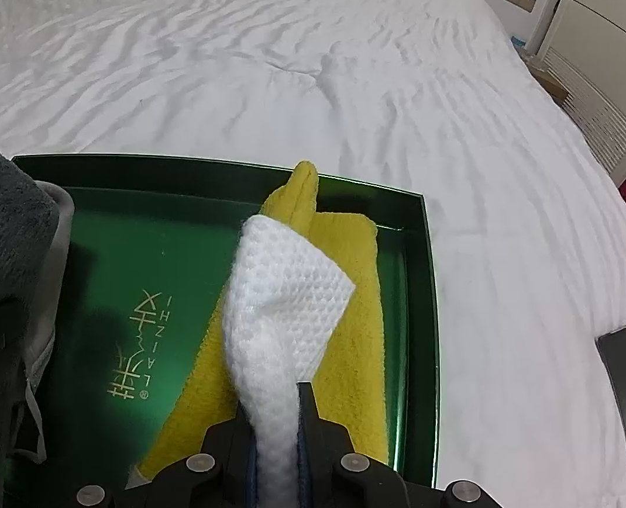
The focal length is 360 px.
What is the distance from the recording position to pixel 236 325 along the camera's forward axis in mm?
106

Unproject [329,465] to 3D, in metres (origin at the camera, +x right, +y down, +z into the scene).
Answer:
(0.005, 0.048, 0.075)

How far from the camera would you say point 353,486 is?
0.217ft

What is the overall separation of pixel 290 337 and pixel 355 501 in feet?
0.207

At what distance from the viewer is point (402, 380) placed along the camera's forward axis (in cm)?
20.7

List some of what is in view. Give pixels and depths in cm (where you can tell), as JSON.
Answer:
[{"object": "folded towel", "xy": [357, 324]}, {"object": "tray", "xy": [420, 311]}, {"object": "bed", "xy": [269, 48]}, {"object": "waffle-weave cloth", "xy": [286, 311], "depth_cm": 12.0}]

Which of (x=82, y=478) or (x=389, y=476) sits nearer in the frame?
(x=389, y=476)

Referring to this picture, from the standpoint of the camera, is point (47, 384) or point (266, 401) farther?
point (47, 384)

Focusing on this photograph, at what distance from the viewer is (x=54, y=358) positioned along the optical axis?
0.175 metres

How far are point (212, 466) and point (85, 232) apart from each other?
22.4 cm

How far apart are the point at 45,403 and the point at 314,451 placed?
0.177 meters

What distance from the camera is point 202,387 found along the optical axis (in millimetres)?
119

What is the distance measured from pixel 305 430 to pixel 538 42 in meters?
1.873

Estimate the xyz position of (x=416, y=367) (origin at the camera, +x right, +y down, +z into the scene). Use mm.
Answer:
(61, 65, 202)

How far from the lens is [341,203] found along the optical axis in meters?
0.261

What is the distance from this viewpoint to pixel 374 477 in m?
0.067

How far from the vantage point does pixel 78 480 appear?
0.138 meters

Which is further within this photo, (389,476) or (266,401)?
(266,401)
